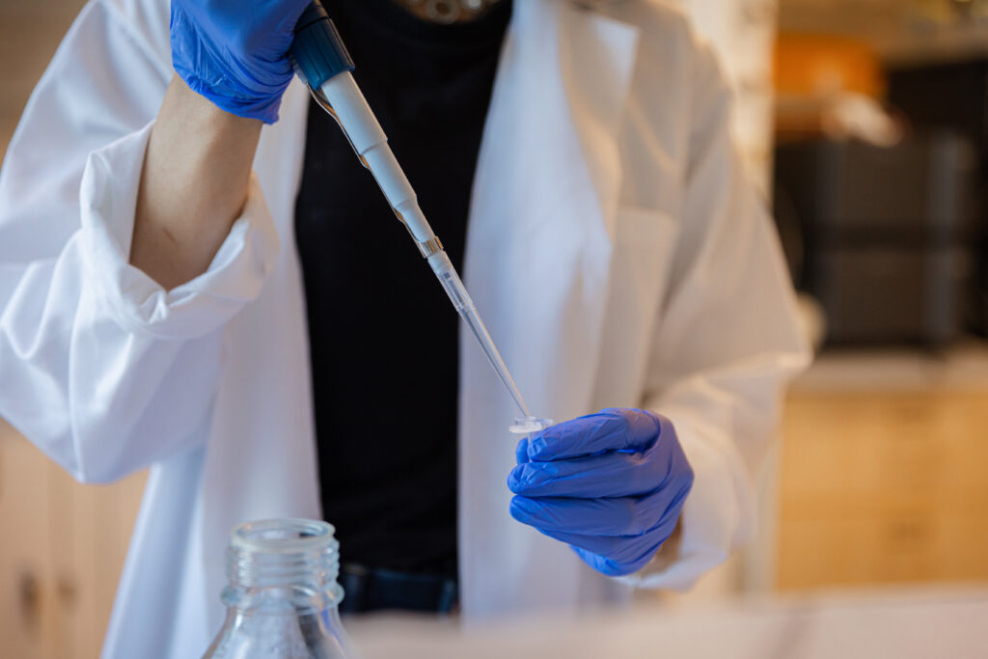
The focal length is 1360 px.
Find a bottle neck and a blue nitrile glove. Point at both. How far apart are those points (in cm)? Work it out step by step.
Bottle neck: pixel (283, 567), depth ~ 64.1 cm
Blue nitrile glove: pixel (603, 485), depth ~ 77.0 cm
Offset in the image plane ~ 16.2 cm
Depth offset = 77.0 - 64.1 = 12.9 cm
Distance = sqrt(offset in the image plane**2 + depth offset**2) = sqrt(16.2**2 + 12.9**2) = 20.7 cm
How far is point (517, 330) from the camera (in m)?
0.929
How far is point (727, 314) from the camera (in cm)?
105.2
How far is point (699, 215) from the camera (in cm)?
105.0
